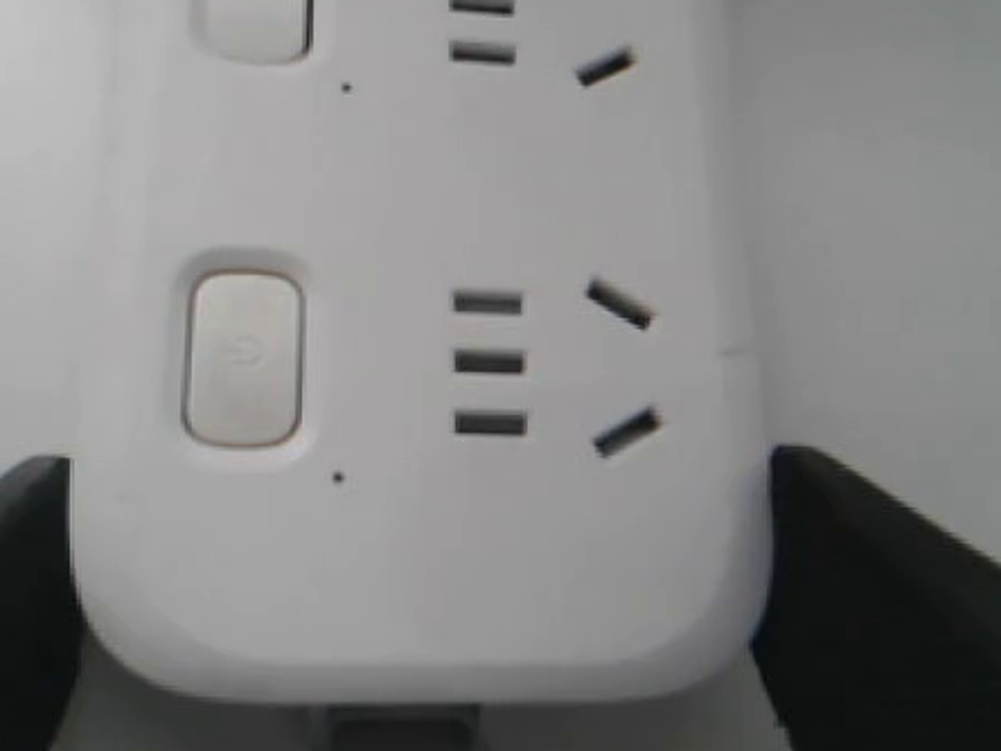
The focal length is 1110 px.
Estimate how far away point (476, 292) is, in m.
0.113
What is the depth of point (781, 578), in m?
0.113
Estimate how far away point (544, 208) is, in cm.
11.7
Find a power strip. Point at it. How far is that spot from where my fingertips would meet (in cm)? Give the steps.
Where the fingertips would meet: at (423, 579), depth: about 12.0 cm
Power strip: at (420, 445), depth: about 10.7 cm
Forward = object depth - fingertip depth = 10.7 - 12.0 = -1.3 cm
Right of the fingertips: about 0.0 cm
Down from the fingertips: about -1.6 cm
Straight-line distance = sqrt(forward^2 + right^2 + down^2) = sqrt((-1.3)^2 + 0.0^2 + (-1.6)^2) = 2.1 cm
